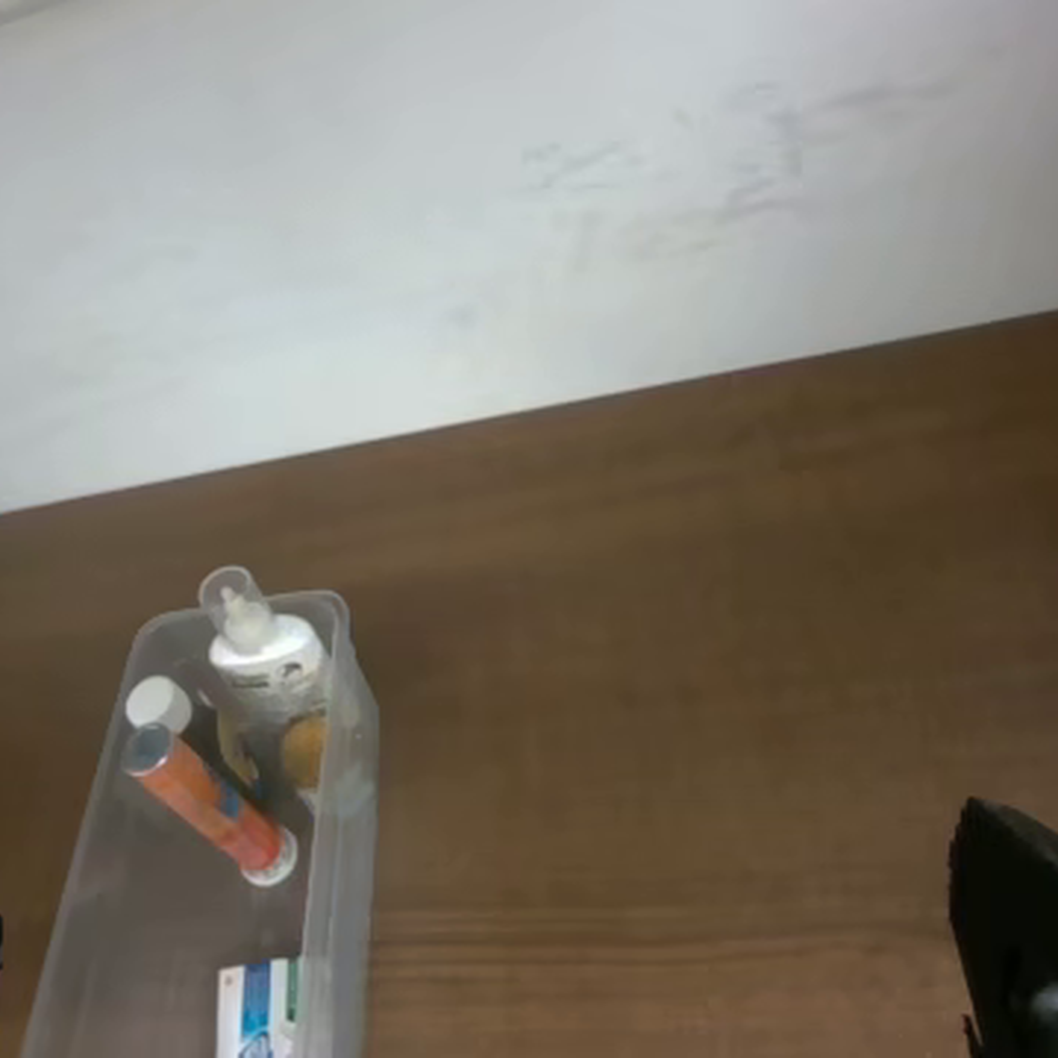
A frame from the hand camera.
Question: Would a 35 millimetres slot accommodate the white bottle located at (265, 648) widthwise? True or false?
Answer: false

